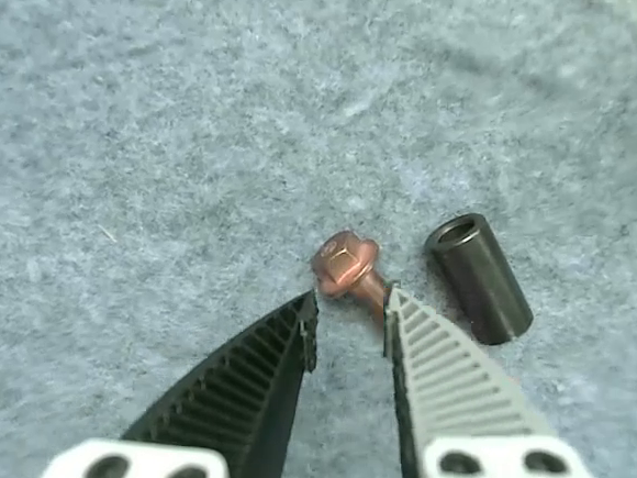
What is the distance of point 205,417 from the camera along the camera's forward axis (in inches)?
3.52

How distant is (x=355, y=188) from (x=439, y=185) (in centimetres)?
2.4

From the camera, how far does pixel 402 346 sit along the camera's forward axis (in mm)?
107

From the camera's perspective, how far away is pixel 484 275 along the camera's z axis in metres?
0.132

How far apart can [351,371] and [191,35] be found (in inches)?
4.23

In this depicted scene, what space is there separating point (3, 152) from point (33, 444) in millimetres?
92

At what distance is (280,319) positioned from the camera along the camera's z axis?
0.398 ft

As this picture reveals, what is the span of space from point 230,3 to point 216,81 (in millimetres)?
20

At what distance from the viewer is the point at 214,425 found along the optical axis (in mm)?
88

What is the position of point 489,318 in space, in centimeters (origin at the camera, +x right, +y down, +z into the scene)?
(4.7, 2.2, 13.6)

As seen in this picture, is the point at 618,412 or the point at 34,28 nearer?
the point at 34,28

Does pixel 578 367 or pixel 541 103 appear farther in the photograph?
pixel 578 367

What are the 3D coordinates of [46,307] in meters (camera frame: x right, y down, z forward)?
(-0.080, 0.020, 0.148)

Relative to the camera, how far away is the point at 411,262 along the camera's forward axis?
0.482 ft

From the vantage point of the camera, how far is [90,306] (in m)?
0.148

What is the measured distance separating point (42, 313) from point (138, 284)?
0.098ft

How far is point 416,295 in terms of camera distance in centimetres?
15.0

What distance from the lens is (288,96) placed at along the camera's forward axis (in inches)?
5.27

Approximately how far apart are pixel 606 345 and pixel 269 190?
0.381ft

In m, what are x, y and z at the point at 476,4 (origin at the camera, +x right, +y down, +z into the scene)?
(0.041, -0.061, 0.129)

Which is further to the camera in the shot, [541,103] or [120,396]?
[120,396]
